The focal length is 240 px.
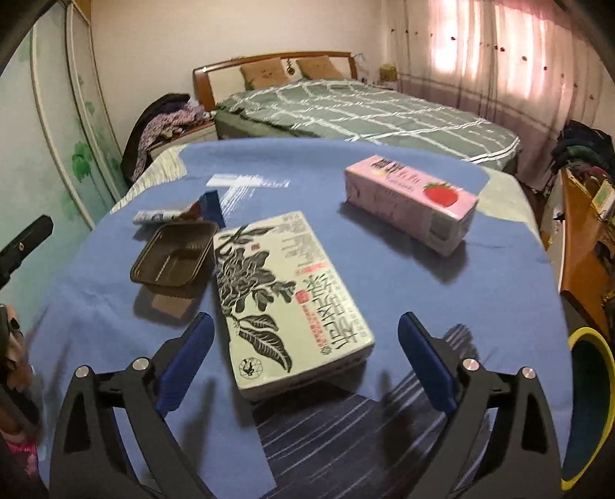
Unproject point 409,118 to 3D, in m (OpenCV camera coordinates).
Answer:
(0.635, -0.807, 1.165)

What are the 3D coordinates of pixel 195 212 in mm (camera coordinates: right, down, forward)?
(-106, -38, 210)

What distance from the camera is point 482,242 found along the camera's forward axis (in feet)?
0.596

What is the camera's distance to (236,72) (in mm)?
1718

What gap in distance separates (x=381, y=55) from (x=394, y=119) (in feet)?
8.186

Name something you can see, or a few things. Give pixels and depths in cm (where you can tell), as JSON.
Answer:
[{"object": "brown plastic tray", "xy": [175, 256], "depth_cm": 20.4}, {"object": "wooden desk", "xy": [584, 249]}, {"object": "pink strawberry carton", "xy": [411, 199], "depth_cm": 17.4}, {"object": "blue cloth", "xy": [384, 268], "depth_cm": 17.6}, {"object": "yellow-rimmed bin", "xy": [591, 403]}]

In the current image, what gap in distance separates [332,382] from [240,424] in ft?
0.199

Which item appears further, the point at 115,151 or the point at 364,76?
the point at 364,76

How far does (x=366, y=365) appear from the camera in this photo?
0.127m

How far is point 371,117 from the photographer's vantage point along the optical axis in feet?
3.776

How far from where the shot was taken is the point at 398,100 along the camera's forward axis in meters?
1.620

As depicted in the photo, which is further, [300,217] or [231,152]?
[231,152]

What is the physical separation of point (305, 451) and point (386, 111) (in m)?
1.663

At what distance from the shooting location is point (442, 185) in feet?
0.576

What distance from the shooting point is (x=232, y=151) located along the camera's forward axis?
33.9 centimetres

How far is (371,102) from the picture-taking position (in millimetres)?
1505

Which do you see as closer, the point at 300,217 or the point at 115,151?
the point at 300,217

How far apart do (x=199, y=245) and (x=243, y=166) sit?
0.165m
